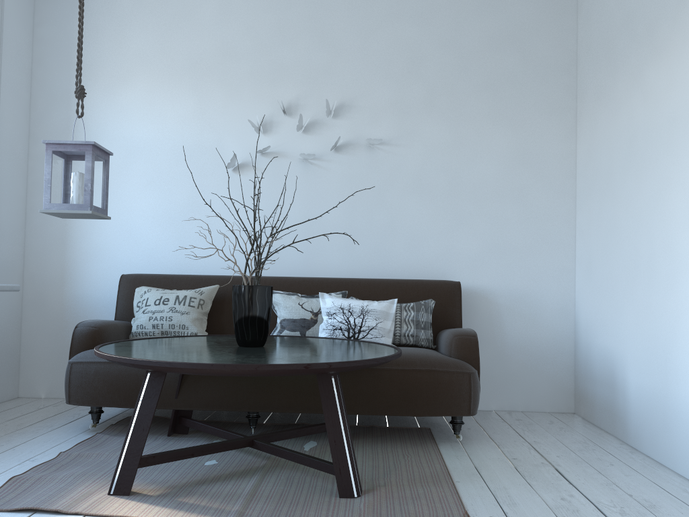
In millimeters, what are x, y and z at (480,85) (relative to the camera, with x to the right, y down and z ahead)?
(895, -1216, 3939)

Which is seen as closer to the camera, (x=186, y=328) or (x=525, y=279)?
(x=186, y=328)

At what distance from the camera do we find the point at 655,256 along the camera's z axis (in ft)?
9.21

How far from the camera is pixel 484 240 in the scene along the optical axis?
390 cm

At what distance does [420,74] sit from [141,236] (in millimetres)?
2148

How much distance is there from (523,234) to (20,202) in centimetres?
332

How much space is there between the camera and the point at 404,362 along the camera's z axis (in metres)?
2.96

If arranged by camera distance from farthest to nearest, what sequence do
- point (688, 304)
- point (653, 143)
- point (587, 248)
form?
point (587, 248)
point (653, 143)
point (688, 304)

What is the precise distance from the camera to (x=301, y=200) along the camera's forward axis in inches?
156

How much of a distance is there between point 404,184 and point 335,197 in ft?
1.51

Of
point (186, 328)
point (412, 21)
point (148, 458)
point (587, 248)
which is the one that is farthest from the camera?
point (412, 21)

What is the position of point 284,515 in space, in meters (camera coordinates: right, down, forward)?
(-0.20, 0.82, 1.98)

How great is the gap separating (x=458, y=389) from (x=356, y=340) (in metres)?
0.56

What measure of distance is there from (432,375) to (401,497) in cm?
84

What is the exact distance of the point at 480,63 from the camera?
3942 millimetres

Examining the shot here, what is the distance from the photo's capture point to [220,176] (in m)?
3.98

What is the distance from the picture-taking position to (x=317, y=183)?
3.95m

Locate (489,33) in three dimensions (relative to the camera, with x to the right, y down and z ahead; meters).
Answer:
(0.96, -1.56, 3.95)

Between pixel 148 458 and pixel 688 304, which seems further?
pixel 688 304

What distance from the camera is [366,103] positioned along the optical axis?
396cm

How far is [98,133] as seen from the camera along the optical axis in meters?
4.02

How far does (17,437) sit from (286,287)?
162cm

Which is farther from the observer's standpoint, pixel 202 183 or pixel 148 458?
pixel 202 183
